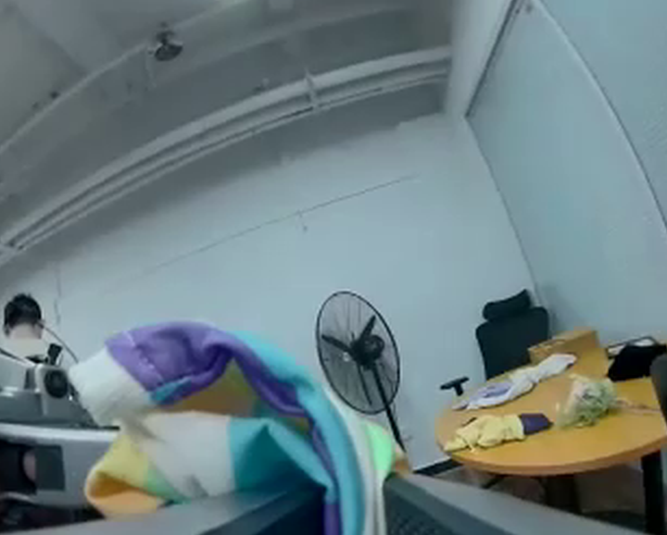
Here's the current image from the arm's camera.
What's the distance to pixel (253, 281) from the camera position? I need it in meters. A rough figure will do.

2.4

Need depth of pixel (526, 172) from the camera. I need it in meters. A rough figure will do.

1.6

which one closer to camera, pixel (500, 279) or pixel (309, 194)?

pixel (500, 279)

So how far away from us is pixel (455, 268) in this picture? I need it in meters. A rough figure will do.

2.2

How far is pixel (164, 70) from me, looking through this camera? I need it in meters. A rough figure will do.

2.2

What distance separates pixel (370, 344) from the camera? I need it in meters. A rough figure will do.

1.9

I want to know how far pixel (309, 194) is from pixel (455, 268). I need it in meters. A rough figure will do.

1.2

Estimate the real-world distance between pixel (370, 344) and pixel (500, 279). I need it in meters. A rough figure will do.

1.0

